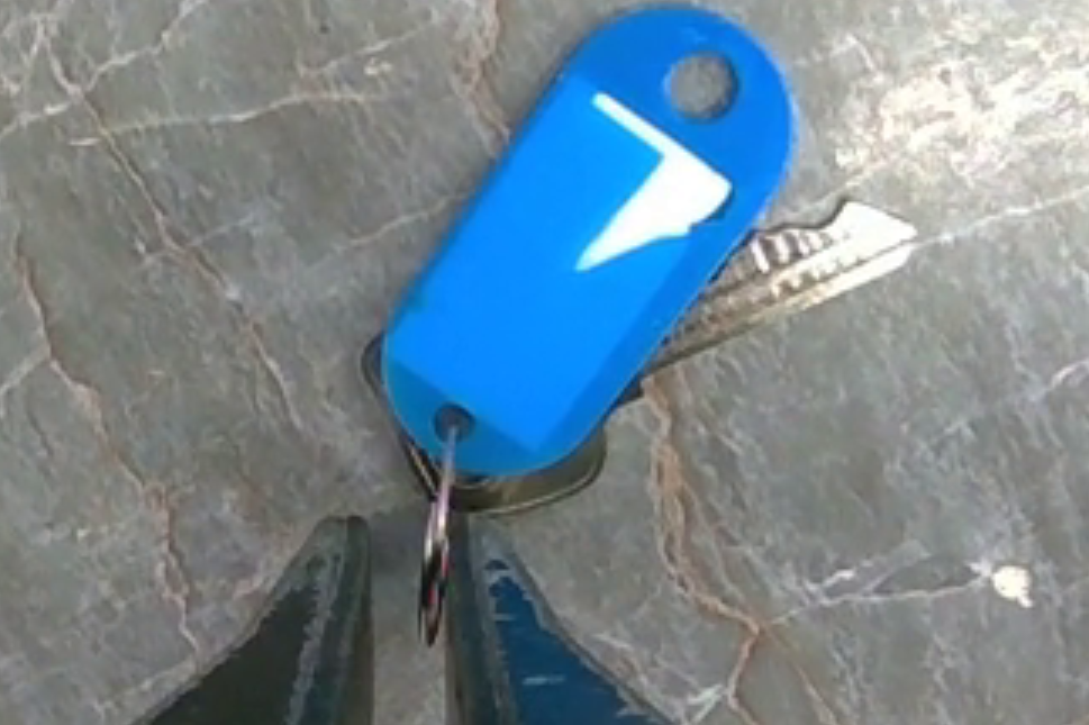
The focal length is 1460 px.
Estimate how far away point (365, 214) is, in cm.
14.0
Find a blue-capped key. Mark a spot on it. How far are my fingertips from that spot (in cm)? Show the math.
Where the fingertips would meet: pixel (404, 548), depth ≈ 14.9 cm
Blue-capped key: pixel (635, 183), depth ≈ 12.8 cm
Ahead = object depth − fingertip depth = 12.8 − 14.9 = -2.1 cm
Right of the fingertips ≈ 2.1 cm
Down from the fingertips ≈ -3.5 cm
Distance = √(ahead² + right² + down²) = √((-2.1)² + 2.1² + (-3.5)²) = 4.6 cm
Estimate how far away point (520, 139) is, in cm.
13.0
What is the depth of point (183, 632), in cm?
16.0
